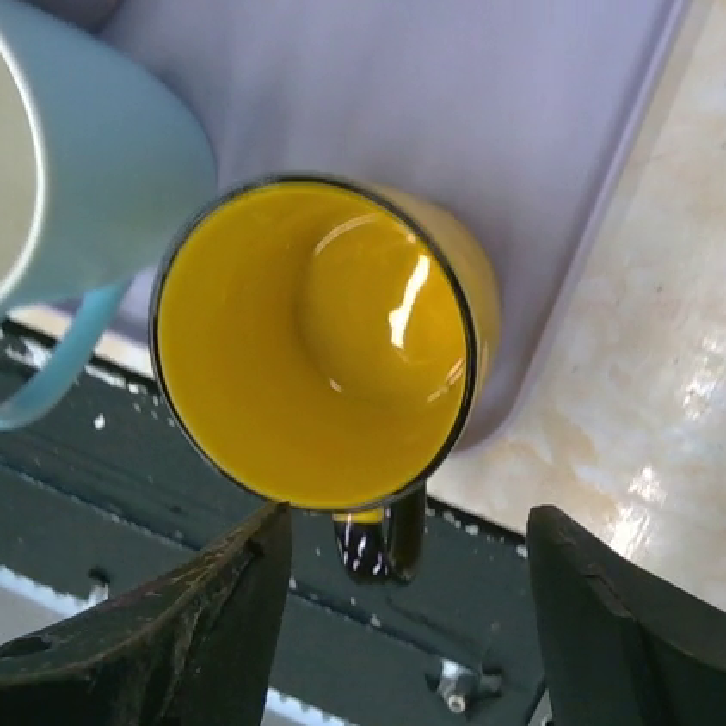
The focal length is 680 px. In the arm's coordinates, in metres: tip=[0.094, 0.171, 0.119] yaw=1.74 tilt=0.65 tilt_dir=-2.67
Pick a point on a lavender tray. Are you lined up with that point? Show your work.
Lavender tray: pixel (498, 110)
Spot straight below the gripper: (430, 475)
Offset right in the picture ≈ 0.004 m
Offset up in the picture ≈ 0.100 m
Picture right, in the arm's axes = (cos(yaw), sin(yaw)) = (cos(1.74), sin(1.74)) = (-0.168, 0.986)
Picture up, in the arm's axes = (-sin(yaw), cos(yaw)) = (-0.986, -0.168)
Move = offset right × picture right + offset up × picture up = 0.004 × (-0.168, 0.986) + 0.100 × (-0.986, -0.168) = (-0.099, -0.013) m
Target = tip + move = (0.094, 0.171) + (-0.099, -0.013) = (-0.005, 0.158) m
Distance to move = √((-0.099)² + (-0.013)²) = 0.100 m
Lined up (within 0.02 m)? 0.100 ≥ 0.02, so no
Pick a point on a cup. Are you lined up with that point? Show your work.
Cup: pixel (326, 319)
Spot straight below the gripper: (430, 475)
Offset right in the picture ≈ -0.056 m
Offset up in the picture ≈ 0.029 m
Picture right, in the arm's axes = (cos(yaw), sin(yaw)) = (cos(1.74), sin(1.74)) = (-0.168, 0.986)
Picture up, in the arm's axes = (-sin(yaw), cos(yaw)) = (-0.986, -0.168)
Move = offset right × picture right + offset up × picture up = -0.056 × (-0.168, 0.986) + 0.029 × (-0.986, -0.168) = (-0.019, -0.060) m
Target = tip + move = (0.094, 0.171) + (-0.019, -0.060) = (0.075, 0.111) m
Distance to move = √((-0.019)² + (-0.060)²) = 0.063 m
Lined up (within 0.02 m)? 0.063 ≥ 0.02, so no
